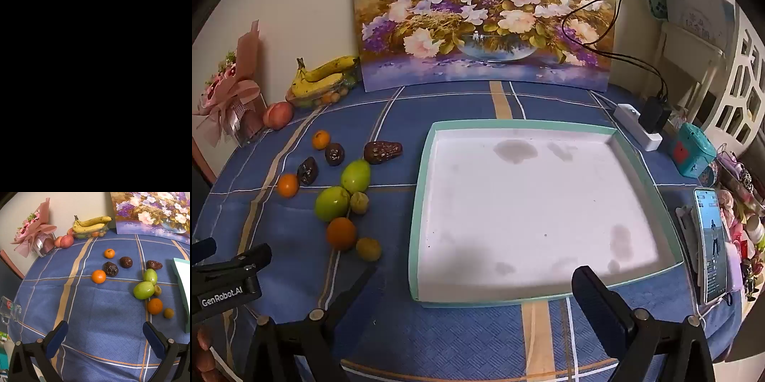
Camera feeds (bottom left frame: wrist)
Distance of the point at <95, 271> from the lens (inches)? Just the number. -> 9.3
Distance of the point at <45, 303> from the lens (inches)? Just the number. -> 10.3
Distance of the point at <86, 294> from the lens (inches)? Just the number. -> 9.3
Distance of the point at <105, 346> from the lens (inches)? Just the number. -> 6.0
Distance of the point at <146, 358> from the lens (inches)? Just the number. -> 4.5
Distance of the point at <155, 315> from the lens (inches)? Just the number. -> 6.2
